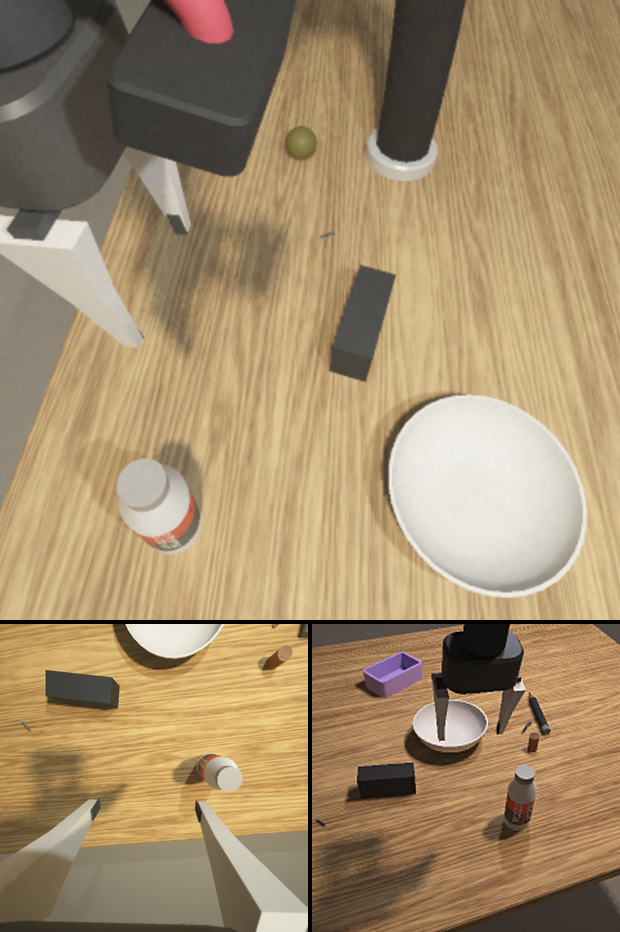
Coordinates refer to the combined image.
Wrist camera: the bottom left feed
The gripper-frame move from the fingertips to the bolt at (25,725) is 23.5 centimeters to the left, 3.5 centimeters up and 22.4 centimeters forward.
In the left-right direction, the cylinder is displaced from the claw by 17.9 centimeters to the right.
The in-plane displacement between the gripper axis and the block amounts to 10.9 centimeters to the left and 9.2 centimeters up.
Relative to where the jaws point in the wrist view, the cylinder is 13.3 centimeters up.
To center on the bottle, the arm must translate right.
